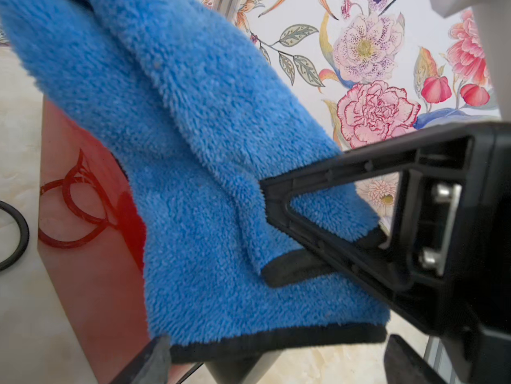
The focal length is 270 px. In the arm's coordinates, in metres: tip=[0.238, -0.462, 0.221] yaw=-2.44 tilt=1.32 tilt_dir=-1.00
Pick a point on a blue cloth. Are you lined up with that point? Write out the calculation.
Blue cloth: pixel (150, 71)
Where the gripper would land if lowered vertically: (274, 354)
Gap right in the image ≈ -0.070 m
Gap up in the image ≈ 0.055 m
Image right, in the arm's axes = (cos(yaw), sin(yaw)) = (cos(-2.44), sin(-2.44)) = (-0.764, -0.645)
Image up, in the arm's axes = (-sin(yaw), cos(yaw)) = (0.645, -0.764)
Move = gap right * image right + gap up * image up = -0.070 * (-0.764, -0.645) + 0.055 * (0.645, -0.764) = (0.089, 0.003) m
Goal = tip + move = (0.238, -0.462) + (0.089, 0.003) = (0.327, -0.459) m
Length of the move = sqrt(0.089^2 + 0.003^2) = 0.089 m
Lined up (within 0.02 m)? 0.089 >= 0.02, so no
